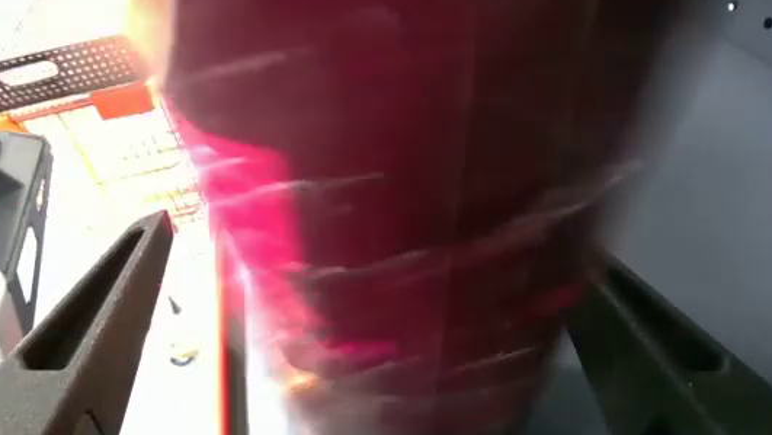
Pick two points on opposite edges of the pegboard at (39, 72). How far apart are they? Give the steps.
True span ≈ 6.1 cm
Endpoints: (35, 52), (46, 100)
Apparent span = √((46 − 35)² + (100 − 52)²) = 49 px
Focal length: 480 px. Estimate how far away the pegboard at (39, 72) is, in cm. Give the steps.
Depth = focal length × true span ÷ apparent span = 480 × 6.1 ÷ 49 = 59.8 cm
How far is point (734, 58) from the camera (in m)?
0.276
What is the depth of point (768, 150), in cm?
23.0
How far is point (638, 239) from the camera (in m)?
0.208
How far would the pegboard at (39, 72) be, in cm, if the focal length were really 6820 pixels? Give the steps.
Depth = focal length × true span ÷ apparent span = 6820 × 6.1 ÷ 49 = 849.0 cm
